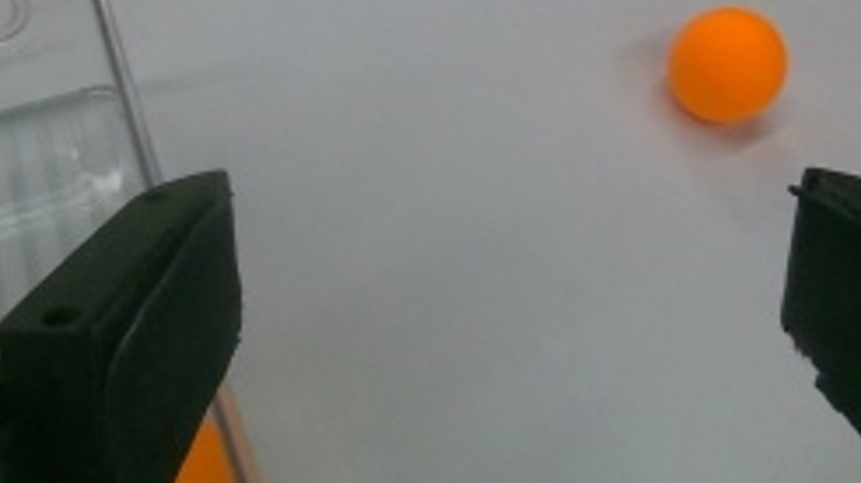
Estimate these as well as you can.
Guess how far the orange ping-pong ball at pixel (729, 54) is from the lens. 25.2cm
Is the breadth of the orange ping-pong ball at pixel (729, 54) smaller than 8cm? Yes
